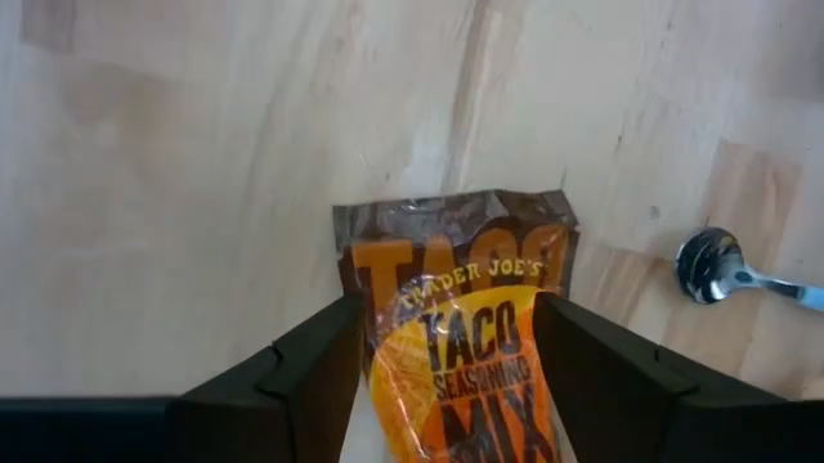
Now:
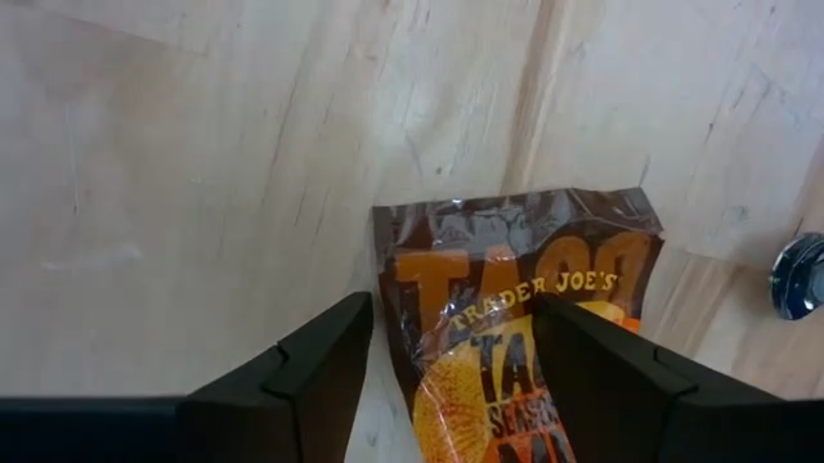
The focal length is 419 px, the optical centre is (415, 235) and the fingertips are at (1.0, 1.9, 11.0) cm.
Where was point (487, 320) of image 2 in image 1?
[430, 300]
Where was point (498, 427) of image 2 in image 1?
[442, 392]
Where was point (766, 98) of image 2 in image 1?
[665, 115]
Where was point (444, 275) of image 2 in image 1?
[392, 262]
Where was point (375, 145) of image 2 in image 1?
[334, 157]
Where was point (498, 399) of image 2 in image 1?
[443, 368]
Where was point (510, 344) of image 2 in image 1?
[452, 320]
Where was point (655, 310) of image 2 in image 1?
[584, 296]
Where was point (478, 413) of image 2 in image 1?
[424, 380]
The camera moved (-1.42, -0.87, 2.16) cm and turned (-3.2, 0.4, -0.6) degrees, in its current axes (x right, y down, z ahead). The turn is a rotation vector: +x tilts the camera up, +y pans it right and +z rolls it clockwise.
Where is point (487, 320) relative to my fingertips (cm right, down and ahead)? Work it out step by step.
Match in image 1: (430, 300)
Lens distortion: small
With the camera's turn undone = (430, 300) rotated by (3.2, -0.4, 0.6) degrees = (426, 276)
Shift in x = 426 - 487 = -61 px
Pixels from centre = 426 - 415 = 11 px
Depth = (focal length · move right - pixels from centre · move ahead) / shift = (419 · (-1.42) - 11 · 2.16) / (-61) = (-594.98 - 23.76) / (-61) = -618.74 / (-61) = 10.1 cm
Right of the camera = (x - centre x) · depth / focal length = (487 - 415) · 10.1 / 419 = 1.7 cm
Down from the camera = (y - centre y) · depth / focal length = (320 - 235) · 10.1 / 419 = 2.0 cm
Offset = (right, down, depth) - fingertips = (1.7, 2.0, 10.1) - (1.0, 1.9, 11.0) = (0.7, 0.1, -0.9) cm
Between the fingers? yes
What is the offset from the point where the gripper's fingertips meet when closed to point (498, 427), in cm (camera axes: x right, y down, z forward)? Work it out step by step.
Match in image 1: (442, 392)
Lens distortion: small
With the camera's turn undone = (442, 392) rotated by (3.2, -0.4, 0.6) degrees = (437, 366)
Shift in x = 437 - 498 = -61 px
Pixels from centre = 437 - 415 = 22 px
Depth = (focal length · move right - pixels from centre · move ahead) / shift = (419 · (-1.42) - 22 · 2.16) / (-61) = (-594.98 - 47.52) / (-61) = -642.5 / (-61) = 10.5 cm
Right of the camera = (x - centre x) · depth / focal length = (498 - 415) · 10.5 / 419 = 2.1 cm
Down from the camera = (y - centre y) · depth / focal length = (427 - 235) · 10.5 / 419 = 4.8 cm
Offset = (right, down, depth) - fingertips = (2.1, 4.8, 10.5) - (1.0, 1.9, 11.0) = (1.1, 2.9, -0.5) cm
Between the fingers? no
